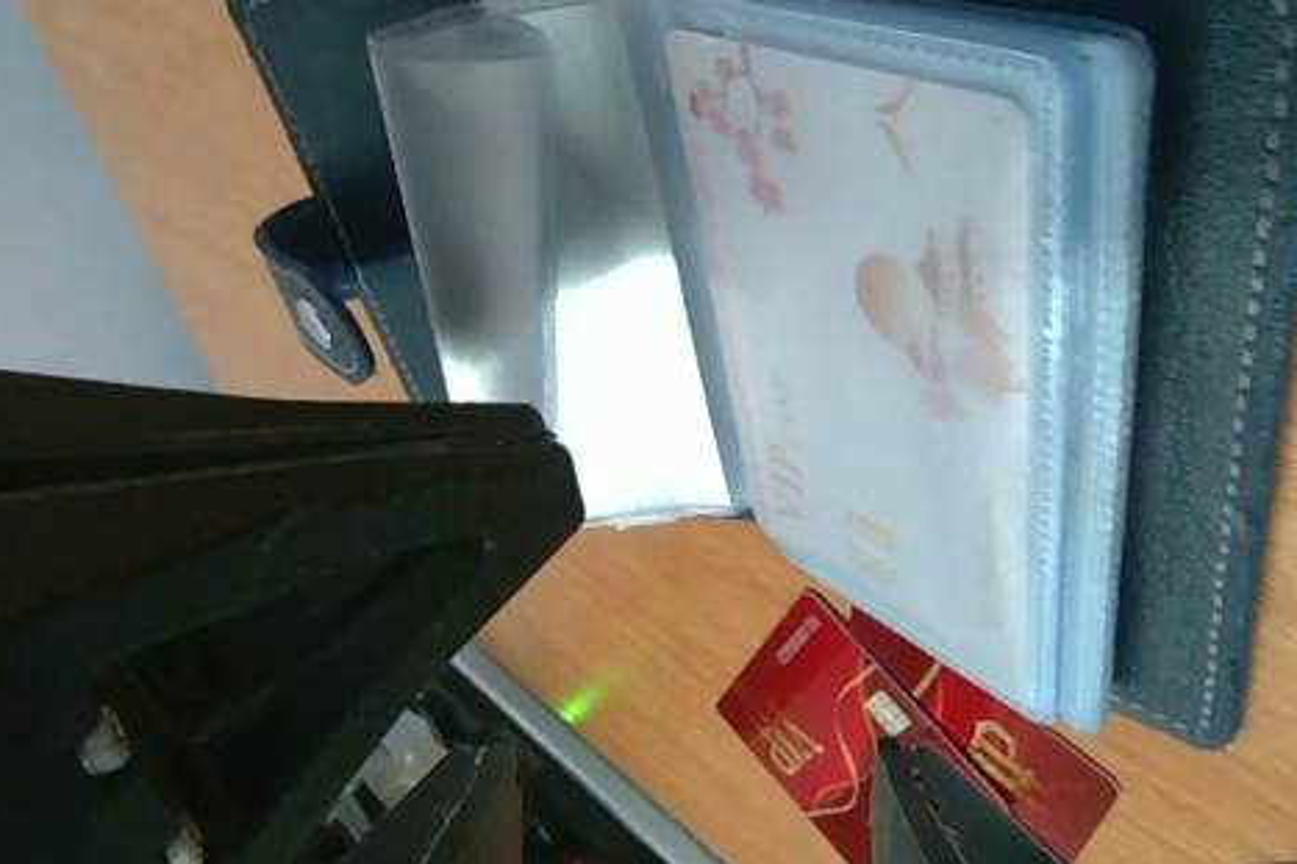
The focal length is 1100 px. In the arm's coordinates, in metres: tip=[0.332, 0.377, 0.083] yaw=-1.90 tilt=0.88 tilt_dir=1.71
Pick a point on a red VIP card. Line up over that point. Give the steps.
Red VIP card: pixel (1059, 790)
Spot straight below the gripper: (1068, 471)
Offset right in the image ≈ 0.012 m
Offset up in the image ≈ -0.082 m
Image right, in the arm's axes = (cos(yaw), sin(yaw)) = (cos(-1.90), sin(-1.90)) = (-0.323, -0.946)
Image up, in the arm's axes = (-sin(yaw), cos(yaw)) = (0.946, -0.323)
Move = offset right * image right + offset up * image up = 0.012 * (-0.323, -0.946) + (-0.082) * (0.946, -0.323) = (-0.081, 0.015) m
Target = tip + move = (0.332, 0.377) + (-0.081, 0.015) = (0.251, 0.392) m
Length of the move = sqrt((-0.081)^2 + 0.015^2) = 0.082 m
Lined up before the move (within 0.02 m)? 0.082 >= 0.02, so no
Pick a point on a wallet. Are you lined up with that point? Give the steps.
Wallet: pixel (1237, 18)
Spot straight below the gripper: (1068, 471)
Offset right in the image ≈ -0.004 m
Offset up in the image ≈ 0.048 m
Image right, in the arm's axes = (cos(yaw), sin(yaw)) = (cos(-1.90), sin(-1.90)) = (-0.323, -0.946)
Image up, in the arm's axes = (-sin(yaw), cos(yaw)) = (0.946, -0.323)
Move = offset right * image right + offset up * image up = -0.004 * (-0.323, -0.946) + 0.048 * (0.946, -0.323) = (0.047, -0.012) m
Target = tip + move = (0.332, 0.377) + (0.047, -0.012) = (0.379, 0.365) m
Length of the move = sqrt(0.047^2 + (-0.012)^2) = 0.049 m
Lined up (within 0.02 m)? 0.049 >= 0.02, so no
